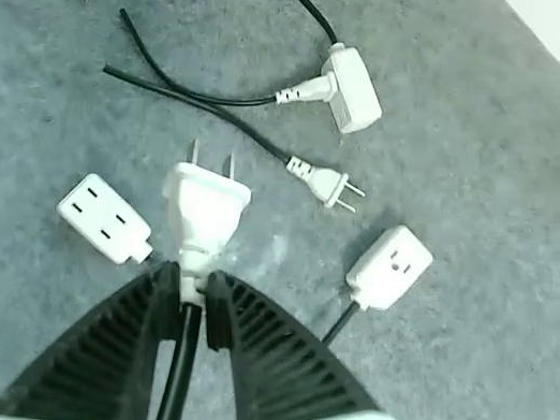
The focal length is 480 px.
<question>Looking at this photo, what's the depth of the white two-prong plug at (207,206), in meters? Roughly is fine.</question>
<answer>0.14 m.</answer>
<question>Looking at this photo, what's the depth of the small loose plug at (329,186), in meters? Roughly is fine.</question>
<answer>0.31 m.</answer>
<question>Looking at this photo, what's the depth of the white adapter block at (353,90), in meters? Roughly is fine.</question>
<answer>0.30 m.</answer>
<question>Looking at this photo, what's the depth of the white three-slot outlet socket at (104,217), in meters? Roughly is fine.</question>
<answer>0.27 m.</answer>
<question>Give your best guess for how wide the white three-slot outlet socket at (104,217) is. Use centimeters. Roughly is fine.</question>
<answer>Probably around 3 cm.</answer>
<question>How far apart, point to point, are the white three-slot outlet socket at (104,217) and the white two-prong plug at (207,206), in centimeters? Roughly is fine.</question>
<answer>About 15 cm apart.</answer>
